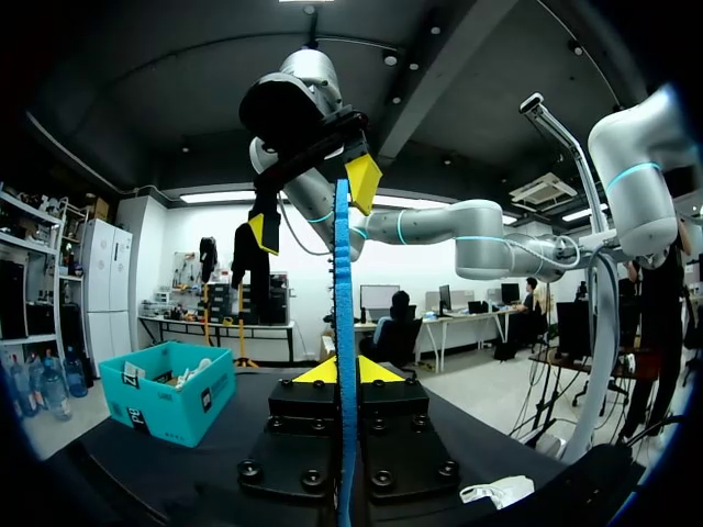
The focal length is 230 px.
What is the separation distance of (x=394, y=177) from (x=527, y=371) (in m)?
3.386

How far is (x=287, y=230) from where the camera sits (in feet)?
10.911

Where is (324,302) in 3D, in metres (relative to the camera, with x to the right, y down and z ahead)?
(-0.360, 0.477, 3.298)

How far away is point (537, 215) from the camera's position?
3421 millimetres

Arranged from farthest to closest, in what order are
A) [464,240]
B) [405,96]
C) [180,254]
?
[180,254] > [405,96] > [464,240]

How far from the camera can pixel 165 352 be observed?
1.999 ft

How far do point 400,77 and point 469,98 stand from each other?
35.07 inches

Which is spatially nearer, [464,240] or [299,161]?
[299,161]

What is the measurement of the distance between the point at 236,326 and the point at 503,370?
3507 mm

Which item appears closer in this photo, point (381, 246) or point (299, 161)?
point (299, 161)

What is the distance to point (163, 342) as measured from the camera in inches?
105.79

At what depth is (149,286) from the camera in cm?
255.7

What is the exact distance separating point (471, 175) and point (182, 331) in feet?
18.270

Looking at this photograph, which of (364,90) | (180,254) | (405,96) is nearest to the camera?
(405,96)

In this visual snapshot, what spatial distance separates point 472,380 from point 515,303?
7.795 feet

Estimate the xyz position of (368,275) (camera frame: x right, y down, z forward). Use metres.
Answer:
(0.282, 0.087, 3.476)

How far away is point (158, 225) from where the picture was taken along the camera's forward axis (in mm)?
2781

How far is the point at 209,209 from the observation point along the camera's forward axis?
10.347 ft

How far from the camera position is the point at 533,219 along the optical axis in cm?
355.4

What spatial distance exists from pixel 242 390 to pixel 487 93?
10.894 feet

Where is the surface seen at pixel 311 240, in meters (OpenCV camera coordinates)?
(-0.563, -0.416, 3.369)

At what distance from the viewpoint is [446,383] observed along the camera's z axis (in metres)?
2.362

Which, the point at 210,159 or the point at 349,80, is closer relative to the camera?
the point at 349,80
